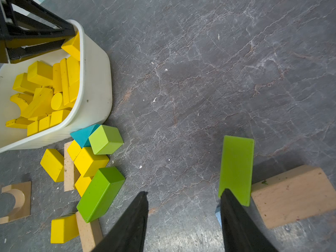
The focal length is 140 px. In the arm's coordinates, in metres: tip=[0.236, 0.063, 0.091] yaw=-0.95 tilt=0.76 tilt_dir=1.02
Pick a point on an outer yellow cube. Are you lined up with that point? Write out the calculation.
Outer yellow cube: pixel (63, 227)
Going straight down, the gripper lands at: (207, 182)
Offset right in the image ≈ -0.203 m
Offset up in the image ≈ -0.066 m
Image right, in the arm's axes = (cos(yaw), sin(yaw)) = (cos(-0.95), sin(-0.95)) = (0.582, -0.813)
Image up, in the arm's axes = (-sin(yaw), cos(yaw)) = (0.813, 0.582)
Move = offset right × image right + offset up × image up = -0.203 × (0.582, -0.813) + (-0.066) × (0.813, 0.582) = (-0.172, 0.127) m
Goal = tip + move = (0.236, 0.063) + (-0.172, 0.127) = (0.064, 0.190) m
Length of the move = √((-0.172)² + 0.127²) = 0.214 m
Lined up (within 0.02 m)? 0.214 ≥ 0.02, so no
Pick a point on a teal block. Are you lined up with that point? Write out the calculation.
Teal block: pixel (84, 134)
Going straight down, the gripper lands at: (207, 182)
Offset right in the image ≈ -0.182 m
Offset up in the image ≈ 0.057 m
Image right, in the arm's axes = (cos(yaw), sin(yaw)) = (cos(-0.95), sin(-0.95)) = (0.582, -0.813)
Image up, in the arm's axes = (-sin(yaw), cos(yaw)) = (0.813, 0.582)
Move = offset right × image right + offset up × image up = -0.182 × (0.582, -0.813) + 0.057 × (0.813, 0.582) = (-0.060, 0.181) m
Goal = tip + move = (0.236, 0.063) + (-0.060, 0.181) = (0.176, 0.244) m
Length of the move = √((-0.060)² + 0.181²) = 0.191 m
Lined up (within 0.02 m)? 0.191 ≥ 0.02, so no
